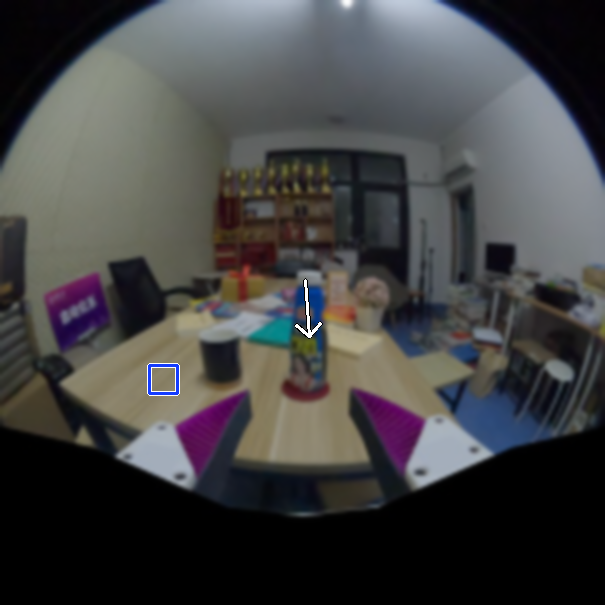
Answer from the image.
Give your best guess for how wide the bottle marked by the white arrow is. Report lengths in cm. 5.4 cm.
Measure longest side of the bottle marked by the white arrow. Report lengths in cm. 21.7 cm.
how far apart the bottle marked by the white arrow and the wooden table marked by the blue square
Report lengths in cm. 32.8 cm.
